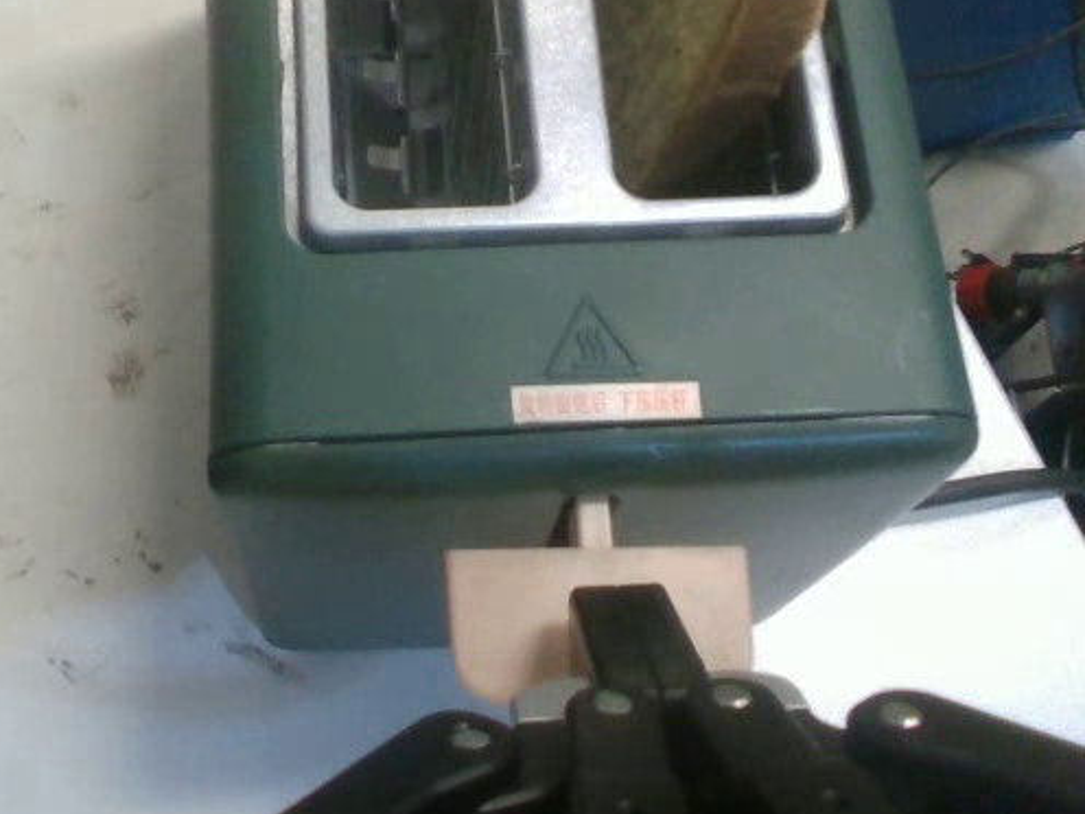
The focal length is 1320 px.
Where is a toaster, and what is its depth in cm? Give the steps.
Position in the image: (475, 335)
Opposite edges: (214, 283), (943, 280)
Apparent size = √((943 - 214)² + (283 - 280)²) = 729 px
Physical size ≈ 12.2 cm
Distance = focal length × physical size / apparent size = 1320 × 12.2 / 729 = 22.1 cm
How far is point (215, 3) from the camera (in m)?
0.244
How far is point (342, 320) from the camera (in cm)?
21.6
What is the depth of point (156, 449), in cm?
37.7
